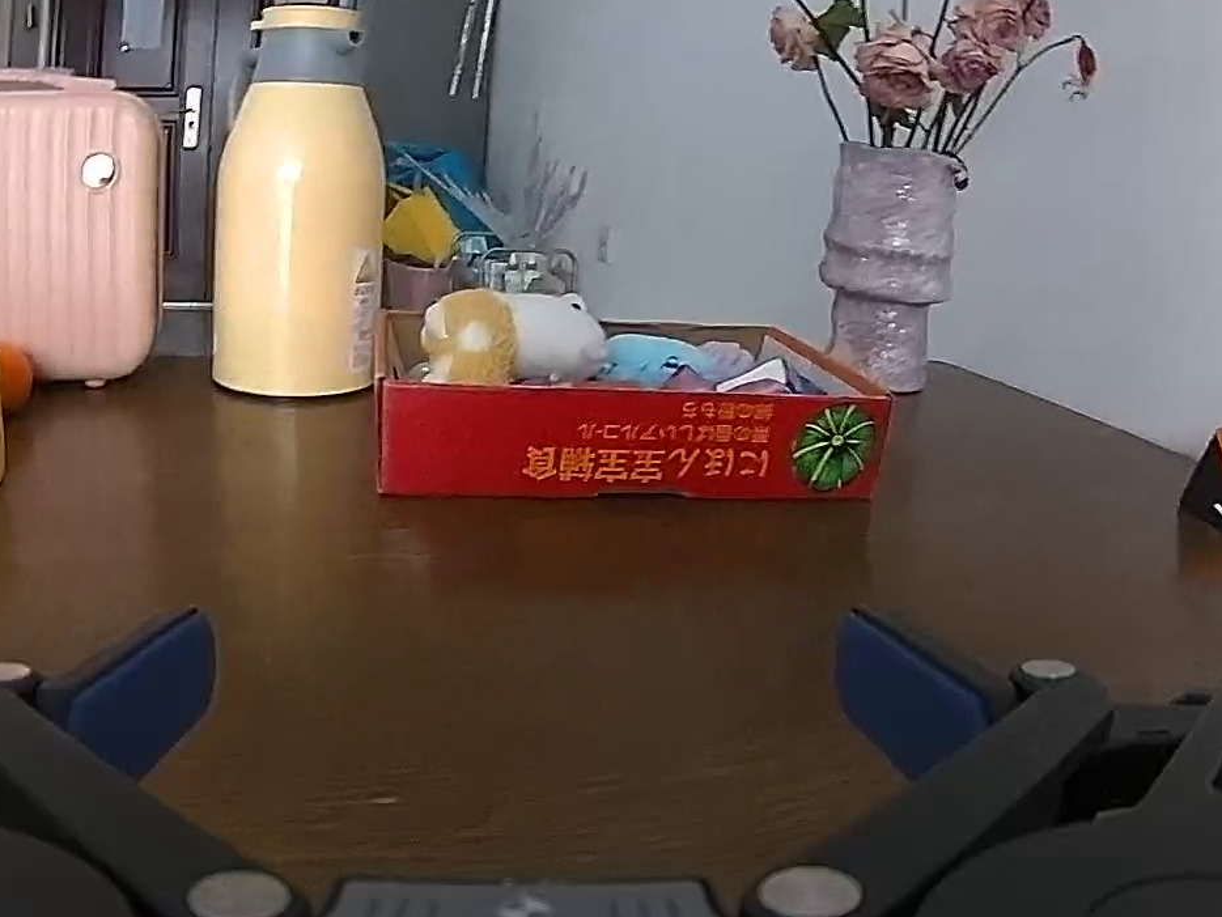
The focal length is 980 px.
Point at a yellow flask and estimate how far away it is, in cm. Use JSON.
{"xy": [297, 211], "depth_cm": 73.9}
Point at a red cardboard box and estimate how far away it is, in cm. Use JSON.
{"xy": [628, 453], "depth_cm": 59.1}
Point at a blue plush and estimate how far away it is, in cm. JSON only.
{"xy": [648, 357], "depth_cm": 69.3}
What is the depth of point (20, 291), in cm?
69.5
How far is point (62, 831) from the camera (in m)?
0.064
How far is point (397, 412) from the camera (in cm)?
56.3
